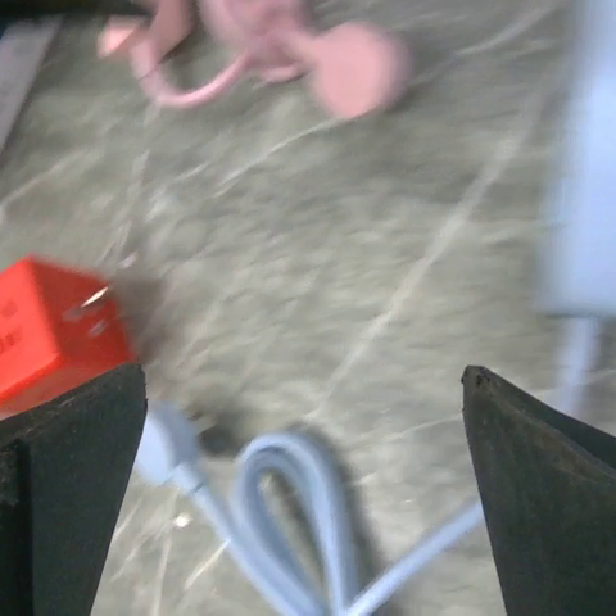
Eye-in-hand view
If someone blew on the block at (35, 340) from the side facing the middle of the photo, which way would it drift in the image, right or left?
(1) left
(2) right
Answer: 1
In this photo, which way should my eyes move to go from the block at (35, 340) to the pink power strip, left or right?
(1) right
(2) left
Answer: 1
